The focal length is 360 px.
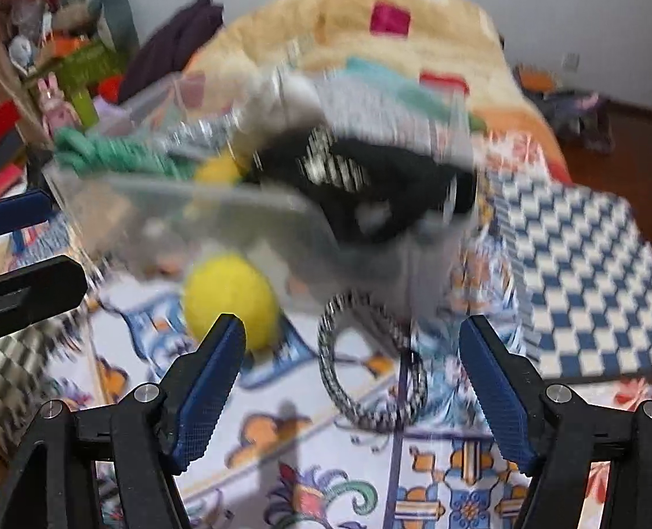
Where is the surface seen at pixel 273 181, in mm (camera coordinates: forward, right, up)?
(153, -23, 36)

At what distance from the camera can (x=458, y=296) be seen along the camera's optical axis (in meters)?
0.194

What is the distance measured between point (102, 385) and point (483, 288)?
226 millimetres

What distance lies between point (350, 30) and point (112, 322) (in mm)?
701

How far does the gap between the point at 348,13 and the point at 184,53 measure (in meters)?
0.424

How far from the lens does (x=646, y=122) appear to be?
1283 millimetres

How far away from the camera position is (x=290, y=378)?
168mm

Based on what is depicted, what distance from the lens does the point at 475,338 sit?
0.097 meters

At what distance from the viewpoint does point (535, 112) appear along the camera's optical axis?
17.01 inches

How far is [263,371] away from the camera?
6.74 inches

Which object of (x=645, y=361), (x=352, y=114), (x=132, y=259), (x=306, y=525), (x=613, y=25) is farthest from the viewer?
(x=613, y=25)

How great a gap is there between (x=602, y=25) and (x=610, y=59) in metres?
0.199

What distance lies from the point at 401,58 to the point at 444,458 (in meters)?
0.632

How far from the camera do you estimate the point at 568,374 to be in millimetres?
154

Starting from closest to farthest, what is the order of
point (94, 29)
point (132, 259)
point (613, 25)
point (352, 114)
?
point (132, 259) → point (352, 114) → point (613, 25) → point (94, 29)

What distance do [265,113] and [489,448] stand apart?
0.188 m

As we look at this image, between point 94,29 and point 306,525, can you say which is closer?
point 306,525

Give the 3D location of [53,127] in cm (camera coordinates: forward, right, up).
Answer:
(86.7, -91.7, 42.0)

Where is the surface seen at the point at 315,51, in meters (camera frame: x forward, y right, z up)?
(0.616, -0.027, 0.416)

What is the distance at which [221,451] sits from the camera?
0.469 feet

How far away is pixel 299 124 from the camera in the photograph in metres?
0.162

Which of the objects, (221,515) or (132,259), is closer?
(221,515)
